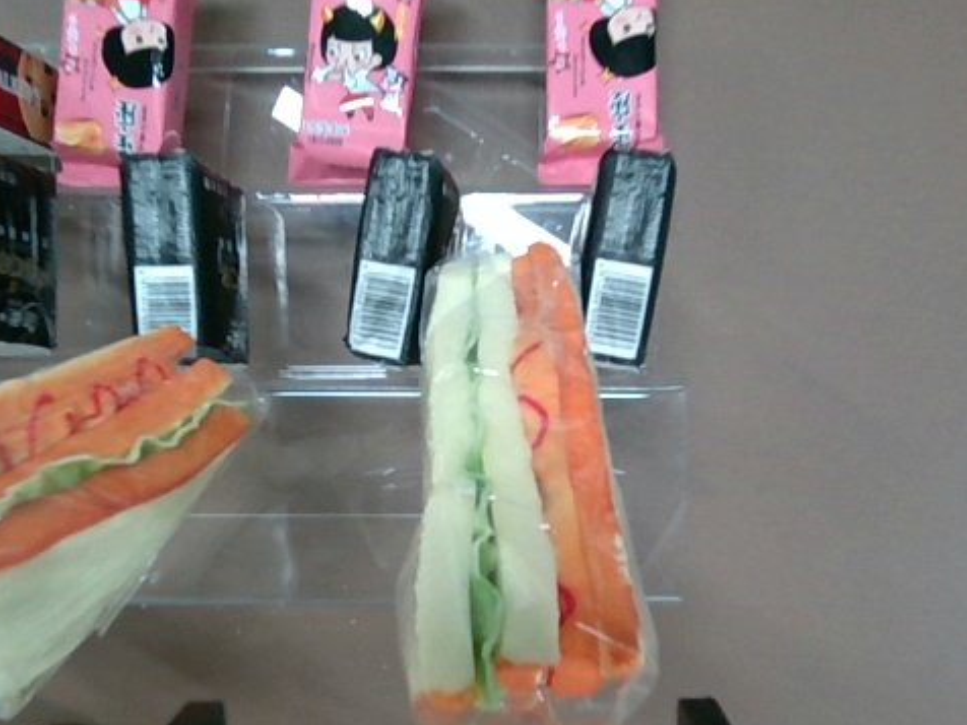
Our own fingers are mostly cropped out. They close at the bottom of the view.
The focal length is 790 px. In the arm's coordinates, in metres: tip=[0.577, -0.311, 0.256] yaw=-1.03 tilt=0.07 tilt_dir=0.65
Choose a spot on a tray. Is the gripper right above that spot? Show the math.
Tray: pixel (307, 520)
Where the gripper would land: (462, 695)
Error right in the picture: about -0.102 m
Error up in the picture: about -0.004 m
Picture right, in the arm's axes = (cos(yaw), sin(yaw)) = (cos(-1.03), sin(-1.03)) = (0.515, -0.857)
Picture up, in the arm's axes = (-sin(yaw), cos(yaw)) = (0.857, 0.515)
Move = error right * picture right + error up * picture up = -0.102 * (0.515, -0.857) + (-0.004) * (0.857, 0.515) = (-0.056, 0.085) m
Target = tip + move = (0.577, -0.311) + (-0.056, 0.085) = (0.521, -0.226) m
Distance to move = sqrt((-0.056)^2 + 0.085^2) = 0.102 m
Lined up (within 0.02 m)? 0.102 >= 0.02, so no
